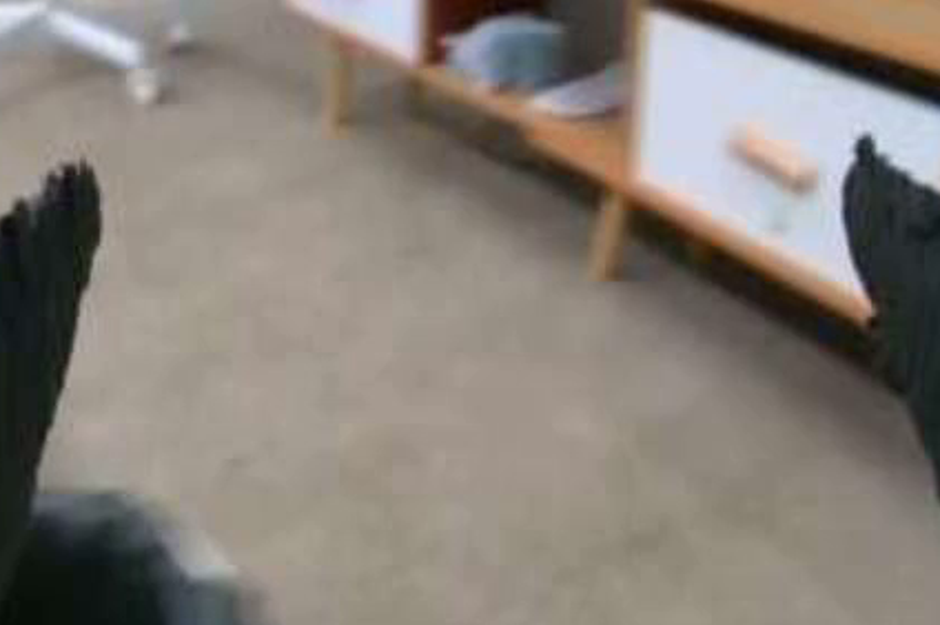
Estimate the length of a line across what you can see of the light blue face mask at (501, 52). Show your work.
True size ~ 19.9 cm
Opposite edges: (446, 52), (564, 52)
Apparent size = 564 - 446 = 118 px
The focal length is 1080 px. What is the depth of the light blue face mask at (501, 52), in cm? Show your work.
Depth = focal length * true size / apparent size = 1080 * 19.9 / 118 = 182.1 cm
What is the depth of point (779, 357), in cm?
149.2
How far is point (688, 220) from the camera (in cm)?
146.5
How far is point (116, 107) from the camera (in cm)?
224.9
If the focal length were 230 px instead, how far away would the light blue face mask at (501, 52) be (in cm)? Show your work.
Depth = focal length * true size / apparent size = 230 * 19.9 / 118 = 38.8 cm
